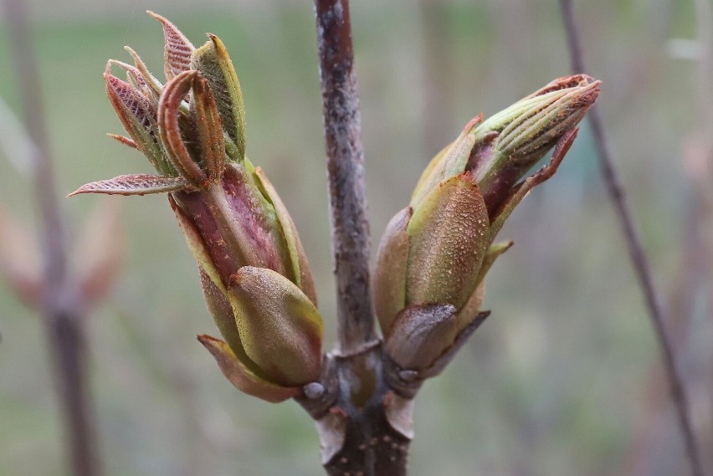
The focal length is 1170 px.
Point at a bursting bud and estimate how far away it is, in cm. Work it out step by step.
Location: (221, 212)
Edges: (154, 15), (294, 393)
Size in pixels = √((294 - 154)² + (393 - 15)²) = 403 px
True size ≈ 3.2 cm
Distance = focal length · true size / size in pixels = 1170 · 3.2 / 403 = 9.3 cm
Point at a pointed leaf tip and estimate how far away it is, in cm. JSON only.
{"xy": [132, 185], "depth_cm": 9.1}
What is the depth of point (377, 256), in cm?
10.3
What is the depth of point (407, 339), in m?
0.099
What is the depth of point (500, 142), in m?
0.097
